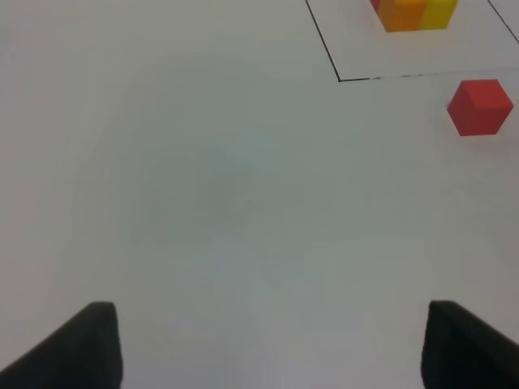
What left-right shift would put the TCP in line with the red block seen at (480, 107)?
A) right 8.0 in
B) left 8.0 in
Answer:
A
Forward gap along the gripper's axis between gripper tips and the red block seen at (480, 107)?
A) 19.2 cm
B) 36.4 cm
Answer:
B
